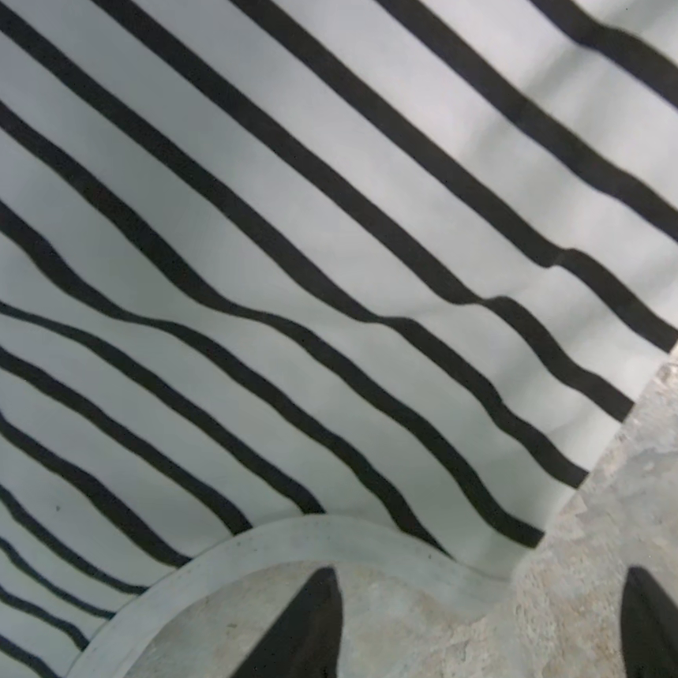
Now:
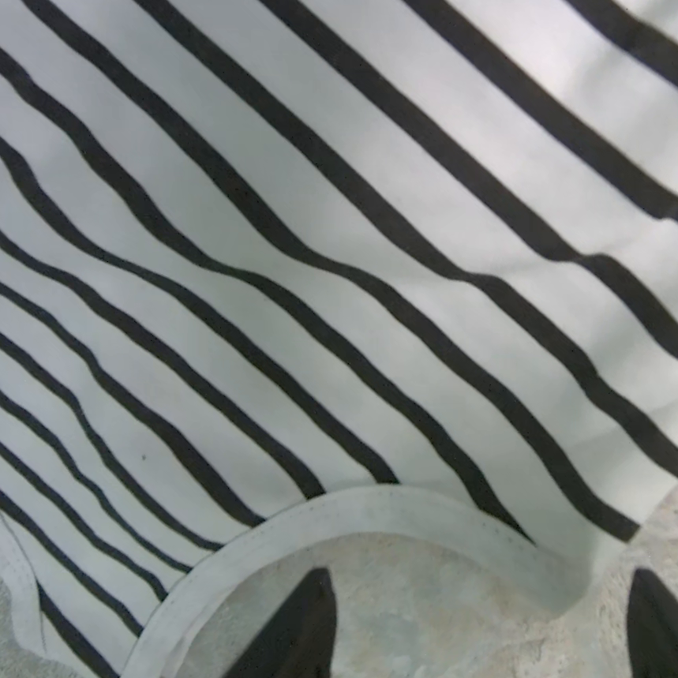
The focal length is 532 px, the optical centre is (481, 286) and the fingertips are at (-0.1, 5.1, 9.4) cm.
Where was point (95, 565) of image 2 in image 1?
[5, 621]
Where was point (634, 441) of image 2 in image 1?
[535, 459]
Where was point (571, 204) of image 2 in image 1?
[472, 255]
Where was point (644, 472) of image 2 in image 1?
[545, 485]
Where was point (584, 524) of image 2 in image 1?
[494, 535]
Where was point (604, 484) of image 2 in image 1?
[511, 498]
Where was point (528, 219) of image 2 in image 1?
[434, 268]
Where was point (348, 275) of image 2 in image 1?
[266, 321]
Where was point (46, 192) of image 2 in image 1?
out of view
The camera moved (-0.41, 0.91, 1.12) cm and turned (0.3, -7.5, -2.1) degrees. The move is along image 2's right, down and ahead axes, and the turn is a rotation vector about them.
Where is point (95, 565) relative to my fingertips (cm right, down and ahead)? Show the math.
Match in image 1: (5, 621)
Lens distortion: small, but non-square pixels can throw off triangulation
Depth by eye ≈ 17.2 cm
Right of the camera ≈ -12.5 cm
Down from the camera ≈ 8.4 cm
Offset = (right, down, depth) - fingertips = (-12.5, 8.4, 17.2) - (-0.1, 5.1, 9.4) = (-12.4, 3.3, 7.8) cm
Between the fingers? no
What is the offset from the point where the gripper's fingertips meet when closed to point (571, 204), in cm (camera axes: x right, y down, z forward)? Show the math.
Match in image 1: (472, 255)
Lens distortion: small, but non-square pixels can throw off triangulation
Depth by eye ≈ 10.6 cm
Right of the camera = (x - centre x) * depth / focal length = (571 - 481) * 10.6 / 532 = 1.8 cm
Down from the camera = (y - centre y) * depth / focal length = (204 - 286) * 10.6 / 532 = -1.6 cm
Offset = (right, down, depth) - fingertips = (1.8, -1.6, 10.6) - (-0.1, 5.1, 9.4) = (1.9, -6.7, 1.2) cm
Between the fingers? no
